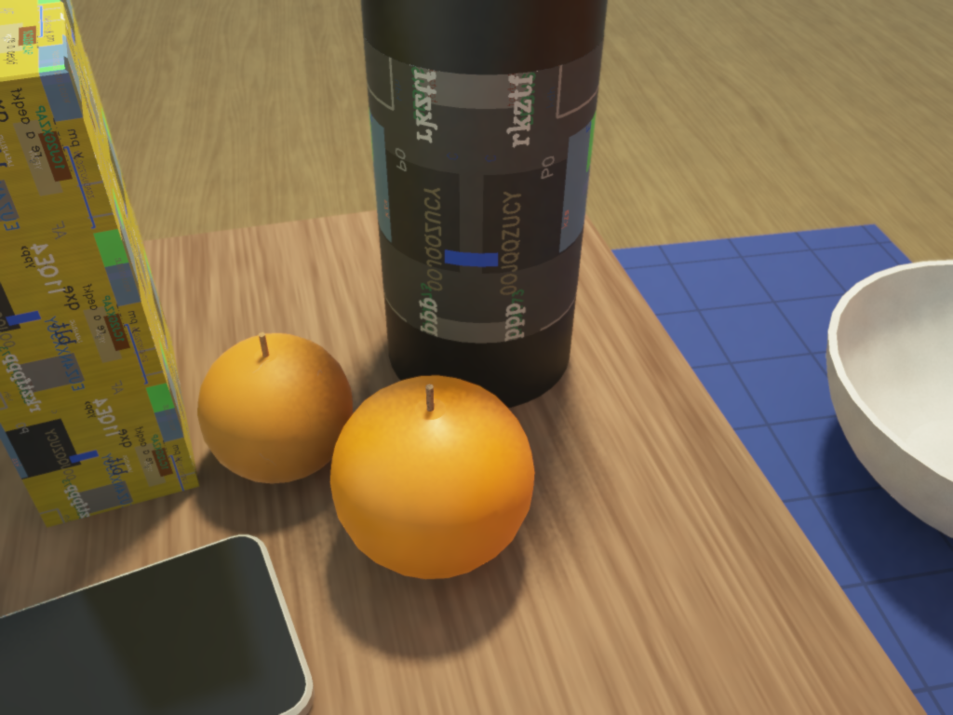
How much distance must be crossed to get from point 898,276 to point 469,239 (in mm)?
192

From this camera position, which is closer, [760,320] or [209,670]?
[209,670]

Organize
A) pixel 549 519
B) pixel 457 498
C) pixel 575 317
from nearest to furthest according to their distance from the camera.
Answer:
pixel 457 498
pixel 549 519
pixel 575 317

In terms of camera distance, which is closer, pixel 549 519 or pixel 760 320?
pixel 549 519

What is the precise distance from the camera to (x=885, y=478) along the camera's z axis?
31.1 centimetres

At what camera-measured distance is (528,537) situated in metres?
0.330

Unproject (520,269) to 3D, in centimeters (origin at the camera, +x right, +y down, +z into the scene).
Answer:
(1.7, -3.4, 33.4)

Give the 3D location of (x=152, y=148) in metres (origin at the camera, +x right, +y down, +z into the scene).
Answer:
(-0.735, -0.474, 1.936)

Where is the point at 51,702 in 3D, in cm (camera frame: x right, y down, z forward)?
(-13.5, 10.9, 27.1)

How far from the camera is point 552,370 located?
0.385 meters

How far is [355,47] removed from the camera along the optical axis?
2391 mm

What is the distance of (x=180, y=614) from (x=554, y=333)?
0.605 feet

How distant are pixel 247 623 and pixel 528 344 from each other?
0.512 ft

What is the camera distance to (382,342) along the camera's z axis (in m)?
0.417

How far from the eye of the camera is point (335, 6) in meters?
2.629

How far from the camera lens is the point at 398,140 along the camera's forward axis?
0.308 metres

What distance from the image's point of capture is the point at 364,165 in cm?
188.6

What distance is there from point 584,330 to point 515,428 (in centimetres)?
13.9

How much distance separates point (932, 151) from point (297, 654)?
2.084 metres

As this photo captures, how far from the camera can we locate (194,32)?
246.5 cm

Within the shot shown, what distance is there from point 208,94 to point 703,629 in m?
2.138

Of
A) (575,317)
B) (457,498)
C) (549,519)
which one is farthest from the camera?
(575,317)
